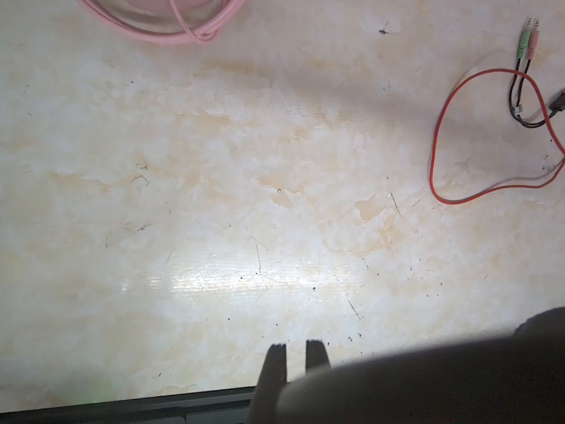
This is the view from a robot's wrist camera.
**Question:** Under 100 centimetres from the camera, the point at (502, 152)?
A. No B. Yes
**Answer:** B. Yes

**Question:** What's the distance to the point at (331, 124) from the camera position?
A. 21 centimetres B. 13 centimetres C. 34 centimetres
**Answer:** C. 34 centimetres

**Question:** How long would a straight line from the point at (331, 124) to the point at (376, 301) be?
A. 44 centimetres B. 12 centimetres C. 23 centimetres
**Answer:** C. 23 centimetres

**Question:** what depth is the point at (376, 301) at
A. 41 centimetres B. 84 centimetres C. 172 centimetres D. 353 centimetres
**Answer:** A. 41 centimetres

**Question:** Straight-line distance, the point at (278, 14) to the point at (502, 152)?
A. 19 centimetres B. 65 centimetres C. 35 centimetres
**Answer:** C. 35 centimetres

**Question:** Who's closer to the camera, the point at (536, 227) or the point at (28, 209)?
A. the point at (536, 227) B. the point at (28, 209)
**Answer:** B. the point at (28, 209)

